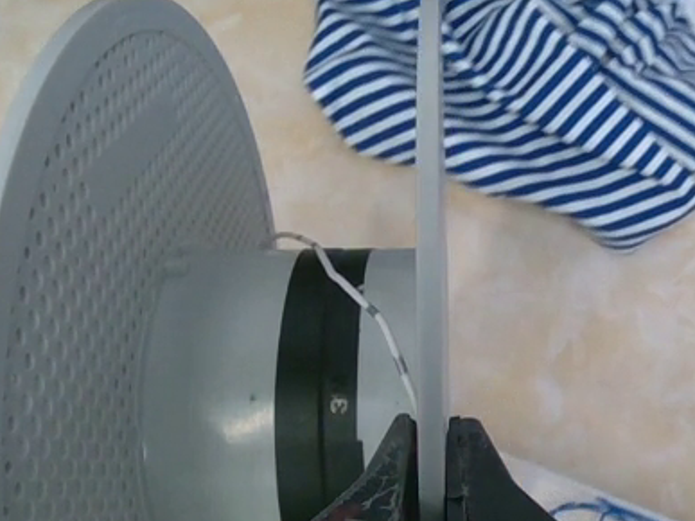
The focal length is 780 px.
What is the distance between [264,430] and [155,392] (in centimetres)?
2.4

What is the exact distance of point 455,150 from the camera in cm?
37.9

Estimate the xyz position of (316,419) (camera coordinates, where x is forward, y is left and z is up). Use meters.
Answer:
(0.159, 0.006, -0.033)

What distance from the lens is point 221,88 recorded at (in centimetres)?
20.8

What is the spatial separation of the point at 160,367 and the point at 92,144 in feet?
0.15

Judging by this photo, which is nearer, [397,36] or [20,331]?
[20,331]

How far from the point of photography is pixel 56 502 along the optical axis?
5.15 inches

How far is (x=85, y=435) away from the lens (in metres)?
0.14

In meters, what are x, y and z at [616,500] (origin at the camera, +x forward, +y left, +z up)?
(0.357, -0.131, -0.117)

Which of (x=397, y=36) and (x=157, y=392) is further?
(x=397, y=36)

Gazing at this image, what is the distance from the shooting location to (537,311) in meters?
0.39

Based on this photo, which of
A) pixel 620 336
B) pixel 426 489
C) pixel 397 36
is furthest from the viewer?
pixel 397 36

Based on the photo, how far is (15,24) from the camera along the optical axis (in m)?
0.45

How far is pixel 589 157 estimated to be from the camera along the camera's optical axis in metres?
0.37

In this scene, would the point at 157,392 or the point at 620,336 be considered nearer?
the point at 157,392

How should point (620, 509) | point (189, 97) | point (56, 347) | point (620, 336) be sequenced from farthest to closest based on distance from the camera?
1. point (620, 336)
2. point (620, 509)
3. point (189, 97)
4. point (56, 347)

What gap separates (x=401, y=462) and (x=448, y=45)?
0.30m

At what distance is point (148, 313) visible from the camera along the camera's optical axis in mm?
168

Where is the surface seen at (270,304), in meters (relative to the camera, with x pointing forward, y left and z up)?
(0.170, 0.016, -0.010)

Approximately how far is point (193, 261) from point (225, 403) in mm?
36

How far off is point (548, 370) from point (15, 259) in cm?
30.2

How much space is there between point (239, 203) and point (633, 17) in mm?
261

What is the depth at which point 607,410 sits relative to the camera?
0.37 metres
